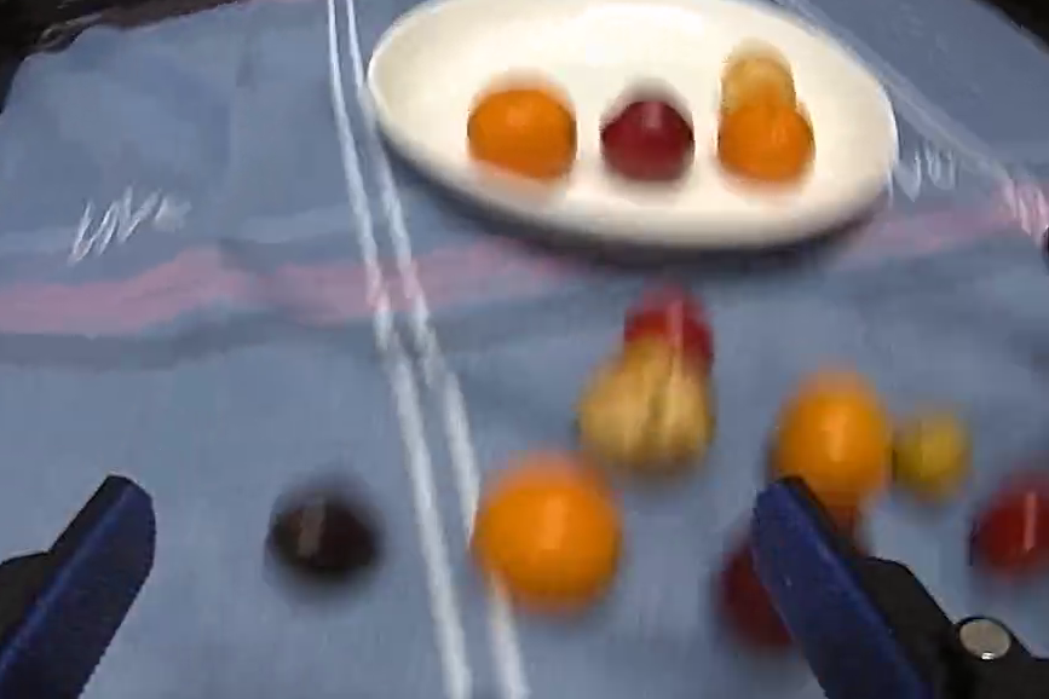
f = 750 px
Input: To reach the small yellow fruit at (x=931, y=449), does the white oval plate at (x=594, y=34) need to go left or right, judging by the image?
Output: right
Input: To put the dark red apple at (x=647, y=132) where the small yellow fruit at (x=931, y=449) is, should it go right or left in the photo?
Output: right
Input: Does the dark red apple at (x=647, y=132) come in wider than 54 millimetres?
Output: No.
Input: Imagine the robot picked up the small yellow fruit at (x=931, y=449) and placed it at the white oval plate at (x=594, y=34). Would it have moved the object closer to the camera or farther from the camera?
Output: farther
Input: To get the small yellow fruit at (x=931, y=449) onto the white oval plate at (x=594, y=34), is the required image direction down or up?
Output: up
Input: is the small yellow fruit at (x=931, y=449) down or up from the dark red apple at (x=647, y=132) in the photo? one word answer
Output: down
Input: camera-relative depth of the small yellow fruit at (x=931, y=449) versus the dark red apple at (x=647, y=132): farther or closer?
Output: closer
